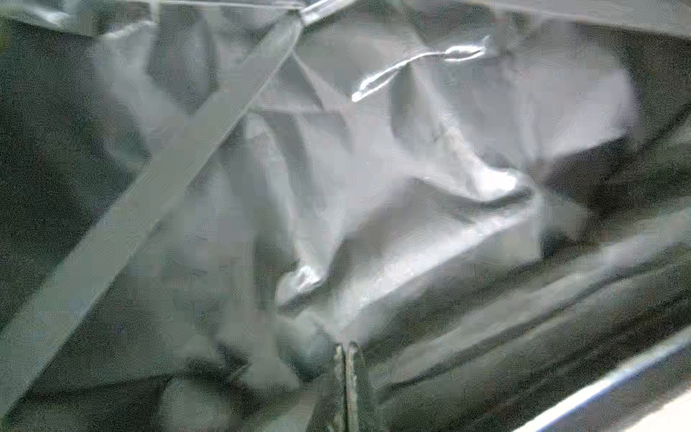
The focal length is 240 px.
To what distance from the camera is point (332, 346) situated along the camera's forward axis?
17.3 cm

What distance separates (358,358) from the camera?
0.083 m

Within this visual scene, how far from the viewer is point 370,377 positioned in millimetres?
166

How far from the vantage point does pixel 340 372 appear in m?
0.077

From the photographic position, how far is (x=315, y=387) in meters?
0.164

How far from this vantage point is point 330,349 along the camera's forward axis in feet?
0.569

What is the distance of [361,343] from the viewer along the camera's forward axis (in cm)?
17.8
